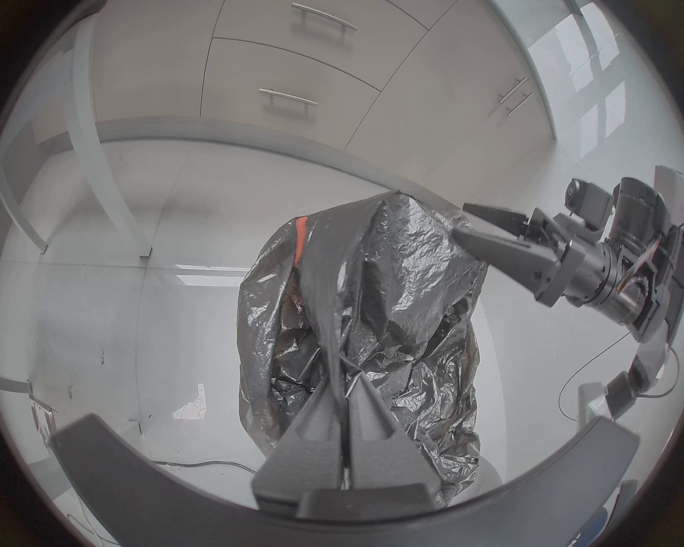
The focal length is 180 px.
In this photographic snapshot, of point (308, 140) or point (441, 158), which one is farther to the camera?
point (441, 158)

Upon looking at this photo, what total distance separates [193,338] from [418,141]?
0.83 meters

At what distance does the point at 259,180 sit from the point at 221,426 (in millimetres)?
590

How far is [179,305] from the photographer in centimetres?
27.2

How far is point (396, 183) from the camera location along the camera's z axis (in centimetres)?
76.9

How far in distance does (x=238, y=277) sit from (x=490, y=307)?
3.496 feet

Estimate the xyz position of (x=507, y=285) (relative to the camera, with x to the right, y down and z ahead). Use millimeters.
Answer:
(799, 55, 712)

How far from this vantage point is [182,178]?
0.35 m

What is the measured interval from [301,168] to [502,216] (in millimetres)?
605

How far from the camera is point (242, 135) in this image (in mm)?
457

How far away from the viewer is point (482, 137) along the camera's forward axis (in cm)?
49.8

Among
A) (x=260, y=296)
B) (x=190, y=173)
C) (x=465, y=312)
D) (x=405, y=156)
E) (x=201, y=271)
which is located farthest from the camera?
(x=405, y=156)

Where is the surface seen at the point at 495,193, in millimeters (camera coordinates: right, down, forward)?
(800, -423, 748)

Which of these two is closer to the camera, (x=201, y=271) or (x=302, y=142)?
(x=201, y=271)

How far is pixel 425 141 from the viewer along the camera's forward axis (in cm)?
53.4

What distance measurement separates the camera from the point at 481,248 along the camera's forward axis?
0.10m

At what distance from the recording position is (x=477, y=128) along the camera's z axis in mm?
463

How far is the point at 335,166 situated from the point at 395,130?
0.27 meters

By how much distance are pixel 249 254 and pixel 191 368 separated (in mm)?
255

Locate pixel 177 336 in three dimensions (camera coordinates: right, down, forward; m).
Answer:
(-0.294, 0.111, 0.250)

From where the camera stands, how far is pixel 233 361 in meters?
0.28

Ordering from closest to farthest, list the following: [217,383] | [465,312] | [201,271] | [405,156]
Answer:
1. [465,312]
2. [217,383]
3. [201,271]
4. [405,156]

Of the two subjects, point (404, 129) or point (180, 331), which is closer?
point (180, 331)
